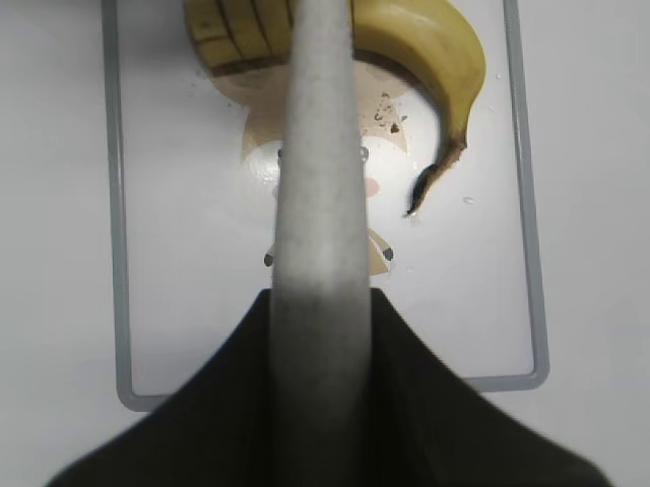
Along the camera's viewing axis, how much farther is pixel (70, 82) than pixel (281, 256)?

17.9 centimeters behind.

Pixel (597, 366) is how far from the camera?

Around 26.1 centimeters.

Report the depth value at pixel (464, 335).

The depth is 25.8 centimeters.

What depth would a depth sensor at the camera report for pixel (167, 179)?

Depth: 26.6 centimeters.

